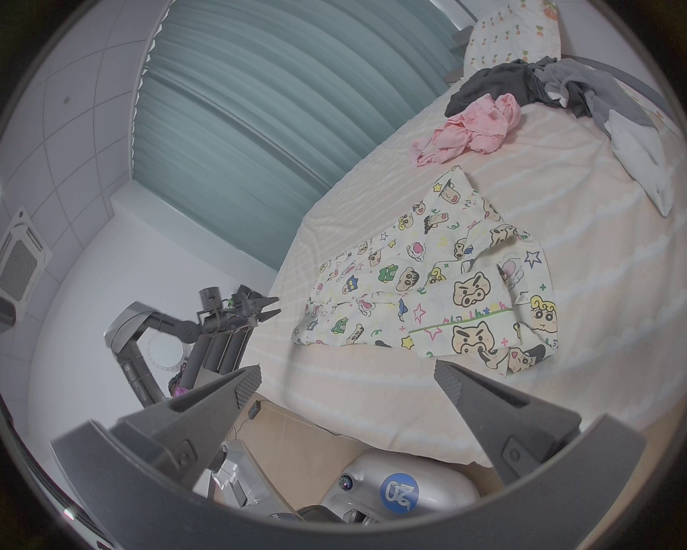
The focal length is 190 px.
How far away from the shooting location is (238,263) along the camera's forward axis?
2418mm

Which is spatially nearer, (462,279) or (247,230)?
(462,279)

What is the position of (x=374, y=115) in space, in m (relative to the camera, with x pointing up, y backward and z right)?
(1.199, -1.111, 0.236)

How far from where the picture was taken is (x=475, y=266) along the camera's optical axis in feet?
0.765

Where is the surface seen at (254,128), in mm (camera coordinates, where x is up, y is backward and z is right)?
(1255, -1228, -752)

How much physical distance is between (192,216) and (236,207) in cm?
82.4

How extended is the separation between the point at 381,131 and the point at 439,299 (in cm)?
151.3

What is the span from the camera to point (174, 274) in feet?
6.020

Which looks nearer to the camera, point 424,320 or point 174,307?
point 424,320

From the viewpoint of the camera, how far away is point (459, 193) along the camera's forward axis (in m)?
0.286

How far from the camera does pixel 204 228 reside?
7.134ft

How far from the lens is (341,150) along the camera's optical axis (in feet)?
4.491

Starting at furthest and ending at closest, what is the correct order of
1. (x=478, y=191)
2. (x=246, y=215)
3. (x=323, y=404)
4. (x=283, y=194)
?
(x=246, y=215) > (x=283, y=194) > (x=323, y=404) > (x=478, y=191)

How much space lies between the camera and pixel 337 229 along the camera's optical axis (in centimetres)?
79.5

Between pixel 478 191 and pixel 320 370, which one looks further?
pixel 320 370

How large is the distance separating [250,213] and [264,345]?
172.4 centimetres

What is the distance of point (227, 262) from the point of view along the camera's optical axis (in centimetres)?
231.6

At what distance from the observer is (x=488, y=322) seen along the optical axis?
0.557 feet

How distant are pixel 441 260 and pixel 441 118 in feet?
2.403

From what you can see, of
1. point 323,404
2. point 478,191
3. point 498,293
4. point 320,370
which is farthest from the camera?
point 320,370

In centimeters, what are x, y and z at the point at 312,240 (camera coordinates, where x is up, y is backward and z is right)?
(19.2, -101.1, -16.7)

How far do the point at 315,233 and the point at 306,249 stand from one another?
0.108 metres

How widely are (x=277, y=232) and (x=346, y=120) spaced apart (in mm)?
1450
